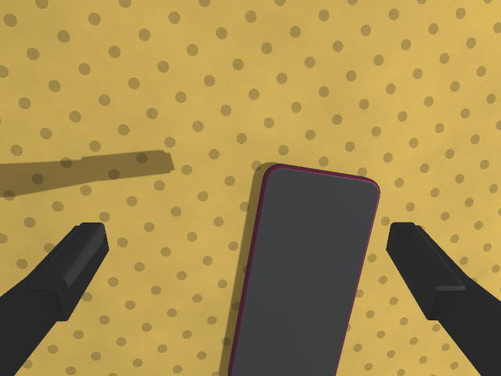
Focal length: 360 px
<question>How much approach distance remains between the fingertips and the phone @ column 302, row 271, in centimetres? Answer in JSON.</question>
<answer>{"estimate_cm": 7.6}</answer>
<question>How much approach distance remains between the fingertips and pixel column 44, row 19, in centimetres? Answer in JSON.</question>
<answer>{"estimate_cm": 10.2}</answer>
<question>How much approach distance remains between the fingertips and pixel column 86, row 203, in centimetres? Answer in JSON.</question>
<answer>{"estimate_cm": 8.0}</answer>
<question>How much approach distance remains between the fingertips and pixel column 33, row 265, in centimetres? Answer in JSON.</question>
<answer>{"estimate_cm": 6.7}</answer>
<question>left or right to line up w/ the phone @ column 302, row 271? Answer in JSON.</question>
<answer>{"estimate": "right"}</answer>
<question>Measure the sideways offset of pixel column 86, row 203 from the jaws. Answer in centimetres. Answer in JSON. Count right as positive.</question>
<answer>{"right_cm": -9.5}</answer>
